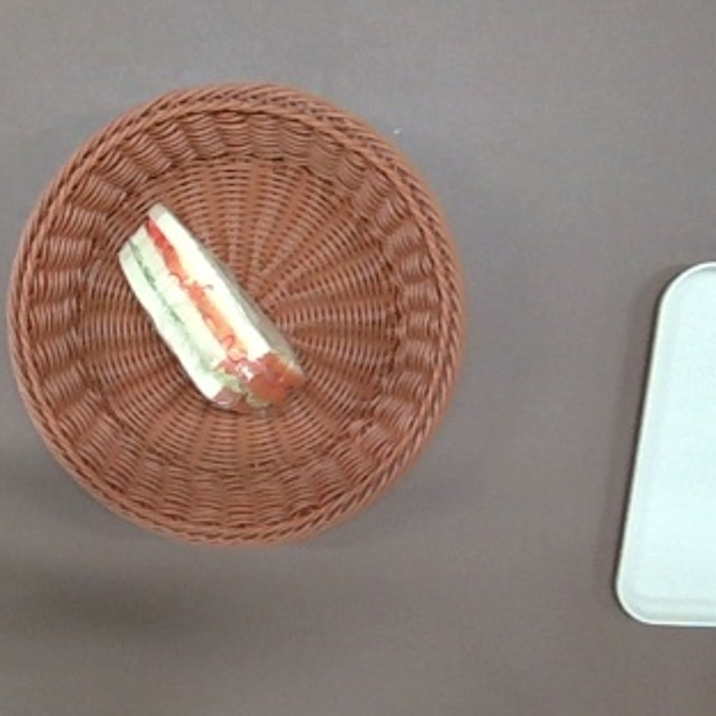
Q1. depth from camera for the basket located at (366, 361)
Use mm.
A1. 617 mm

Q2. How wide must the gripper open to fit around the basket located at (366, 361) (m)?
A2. 0.290 m

